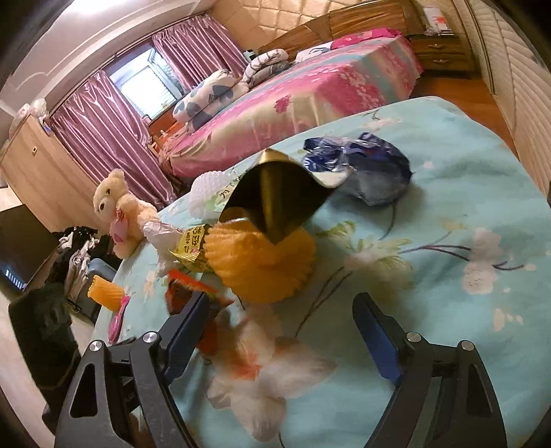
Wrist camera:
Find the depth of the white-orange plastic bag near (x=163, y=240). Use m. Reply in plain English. The white-orange plastic bag near (x=163, y=240) is at a depth of 0.222m.
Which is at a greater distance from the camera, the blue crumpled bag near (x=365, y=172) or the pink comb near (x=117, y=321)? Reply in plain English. Looking at the blue crumpled bag near (x=365, y=172) and the pink comb near (x=117, y=321), the one further back is the pink comb.
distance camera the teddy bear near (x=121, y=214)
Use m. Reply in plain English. The distance from the camera to the teddy bear near (x=121, y=214) is 0.418m.
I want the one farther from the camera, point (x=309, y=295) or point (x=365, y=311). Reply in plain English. Out of point (x=309, y=295) and point (x=365, y=311), the one further from the camera is point (x=309, y=295).
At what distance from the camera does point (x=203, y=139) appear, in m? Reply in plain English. Point (x=203, y=139) has a depth from the camera of 1.005m.
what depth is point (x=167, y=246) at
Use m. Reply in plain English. The distance from the camera to point (x=167, y=246) comes out to 0.225m.
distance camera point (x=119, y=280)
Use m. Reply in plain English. The estimated depth of point (x=119, y=280) from the camera is 0.416m.
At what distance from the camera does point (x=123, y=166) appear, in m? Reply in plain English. Judging by eye, point (x=123, y=166) is 1.784m from the camera.
